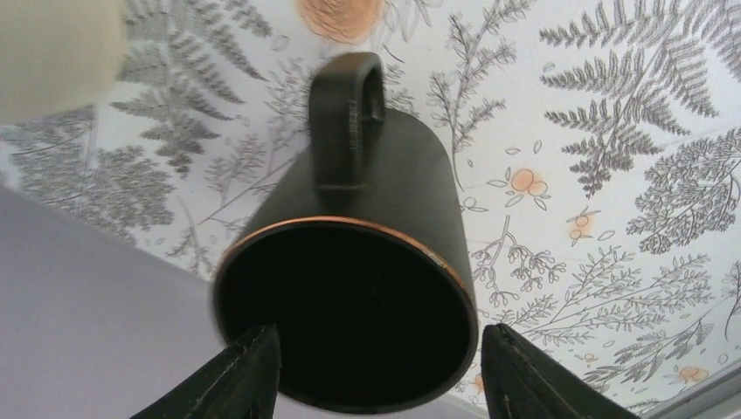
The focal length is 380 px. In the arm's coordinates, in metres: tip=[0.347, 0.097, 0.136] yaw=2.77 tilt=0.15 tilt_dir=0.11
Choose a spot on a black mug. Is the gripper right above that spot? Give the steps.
Black mug: pixel (346, 268)
Going straight down, the gripper lands at: (408, 159)
Offset right in the picture: about -0.026 m
Offset up in the picture: about -0.034 m
Picture right, in the arm's axes = (cos(yaw), sin(yaw)) = (cos(2.77), sin(2.77)) = (-0.932, 0.363)
Picture up, in the arm's axes = (-sin(yaw), cos(yaw)) = (-0.363, -0.932)
Move = offset right * picture right + offset up * picture up = -0.026 * (-0.932, 0.363) + (-0.034) * (-0.363, -0.932) = (0.037, 0.022) m
Goal = tip + move = (0.347, 0.097) + (0.037, 0.022) = (0.384, 0.119) m
Length of the move = sqrt(0.037^2 + 0.022^2) = 0.043 m
Lined up (within 0.02 m)? 0.043 >= 0.02, so no
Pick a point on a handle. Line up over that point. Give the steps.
Handle: pixel (346, 95)
Going straight down, the gripper lands at: (408, 159)
Offset right in the picture: about -0.013 m
Offset up in the picture: about 0.053 m
Picture right, in the arm's axes = (cos(yaw), sin(yaw)) = (cos(2.77), sin(2.77)) = (-0.932, 0.363)
Picture up, in the arm's axes = (-sin(yaw), cos(yaw)) = (-0.363, -0.932)
Move = offset right * picture right + offset up * picture up = -0.013 * (-0.932, 0.363) + 0.053 * (-0.363, -0.932) = (-0.007, -0.054) m
Goal = tip + move = (0.347, 0.097) + (-0.007, -0.054) = (0.340, 0.043) m
Length of the move = sqrt((-0.007)^2 + (-0.054)^2) = 0.054 m
Already lined up (within 0.02 m)? 0.054 >= 0.02, so no
